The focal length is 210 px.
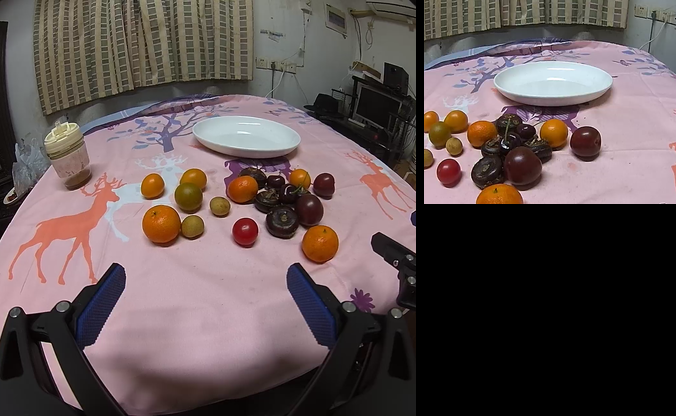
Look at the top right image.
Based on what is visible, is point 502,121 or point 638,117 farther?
point 638,117

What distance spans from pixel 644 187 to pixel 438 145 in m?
0.289

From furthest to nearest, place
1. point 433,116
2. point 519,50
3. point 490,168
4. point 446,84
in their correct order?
1. point 519,50
2. point 446,84
3. point 433,116
4. point 490,168

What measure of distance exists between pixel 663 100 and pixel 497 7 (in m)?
1.061

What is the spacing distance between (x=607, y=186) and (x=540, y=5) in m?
1.170

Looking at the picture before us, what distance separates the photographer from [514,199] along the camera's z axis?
161 mm

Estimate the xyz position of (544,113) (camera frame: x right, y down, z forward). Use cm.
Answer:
(-0.9, 1.9, 36.5)

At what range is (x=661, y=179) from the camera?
0.200 metres

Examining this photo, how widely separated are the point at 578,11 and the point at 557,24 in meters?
0.163

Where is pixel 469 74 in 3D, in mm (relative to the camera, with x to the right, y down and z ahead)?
(-252, -98, 617)

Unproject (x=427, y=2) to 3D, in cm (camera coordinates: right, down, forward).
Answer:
(-89.5, -78.8, 119.1)

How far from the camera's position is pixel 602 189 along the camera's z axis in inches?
7.75

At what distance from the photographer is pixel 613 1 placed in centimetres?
109.6

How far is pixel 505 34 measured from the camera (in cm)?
133.5

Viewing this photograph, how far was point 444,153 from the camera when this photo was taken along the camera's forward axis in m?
0.268

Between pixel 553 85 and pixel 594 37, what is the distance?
96.2 cm

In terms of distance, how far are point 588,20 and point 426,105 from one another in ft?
3.204

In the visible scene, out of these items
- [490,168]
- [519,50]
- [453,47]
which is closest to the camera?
[490,168]

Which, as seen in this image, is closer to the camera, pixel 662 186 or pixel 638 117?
pixel 662 186

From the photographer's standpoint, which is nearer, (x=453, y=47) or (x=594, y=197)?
(x=594, y=197)

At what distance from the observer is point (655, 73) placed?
22.30 inches

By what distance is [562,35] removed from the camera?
1323 mm

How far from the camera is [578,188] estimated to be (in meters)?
0.201
